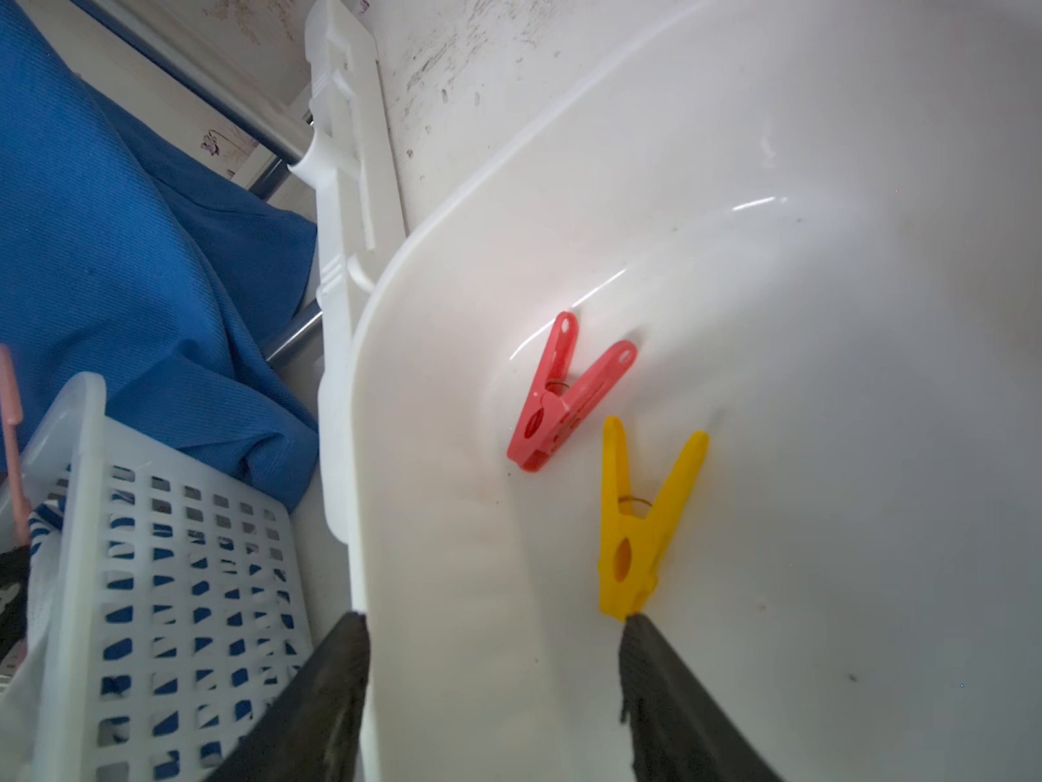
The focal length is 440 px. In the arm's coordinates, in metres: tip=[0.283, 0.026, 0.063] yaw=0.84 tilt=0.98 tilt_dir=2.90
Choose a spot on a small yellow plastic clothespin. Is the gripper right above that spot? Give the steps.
Small yellow plastic clothespin: pixel (635, 539)
Where the gripper would land: (594, 616)
Gap right in the image ≈ 0.018 m
Gap up in the image ≈ 0.022 m
Image right, in the arm's axes = (cos(yaw), sin(yaw)) = (cos(0.84), sin(0.84)) = (0.667, 0.745)
Image up, in the arm's axes = (-sin(yaw), cos(yaw)) = (-0.745, 0.667)
Move = gap right × image right + gap up × image up = 0.018 × (0.667, 0.745) + 0.022 × (-0.745, 0.667) = (-0.004, 0.028) m
Goal = tip + move = (0.283, 0.026) + (-0.004, 0.028) = (0.279, 0.054) m
Distance to move = √((-0.004)² + 0.028²) = 0.028 m
Lined up (within 0.02 m)? 0.028 ≥ 0.02, so no
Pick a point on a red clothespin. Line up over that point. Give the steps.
Red clothespin: pixel (557, 405)
Where the gripper would land: (594, 616)
Gap right in the image ≈ -0.004 m
Gap up in the image ≈ 0.063 m
Image right, in the arm's axes = (cos(yaw), sin(yaw)) = (cos(0.84), sin(0.84)) = (0.667, 0.745)
Image up, in the arm's axes = (-sin(yaw), cos(yaw)) = (-0.745, 0.667)
Move = gap right × image right + gap up × image up = -0.004 × (0.667, 0.745) + 0.063 × (-0.745, 0.667) = (-0.050, 0.039) m
Goal = tip + move = (0.283, 0.026) + (-0.050, 0.039) = (0.233, 0.065) m
Distance to move = √((-0.050)² + 0.039²) = 0.063 m
Lined up before moving (within 0.02 m)? 0.063 ≥ 0.02, so no
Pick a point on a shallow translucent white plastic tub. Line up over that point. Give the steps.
Shallow translucent white plastic tub: pixel (813, 197)
Where the gripper would land: (594, 616)
Gap right in the image ≈ 0.080 m
Gap up in the image ≈ 0.110 m
Image right, in the arm's axes = (cos(yaw), sin(yaw)) = (cos(0.84), sin(0.84)) = (0.667, 0.745)
Image up, in the arm's axes = (-sin(yaw), cos(yaw)) = (-0.745, 0.667)
Move = gap right × image right + gap up × image up = 0.080 × (0.667, 0.745) + 0.110 × (-0.745, 0.667) = (-0.029, 0.133) m
Goal = tip + move = (0.283, 0.026) + (-0.029, 0.133) = (0.254, 0.159) m
Distance to move = √((-0.029)² + 0.133²) = 0.136 m
Lined up before moving (within 0.02 m)? 0.136 ≥ 0.02, so no
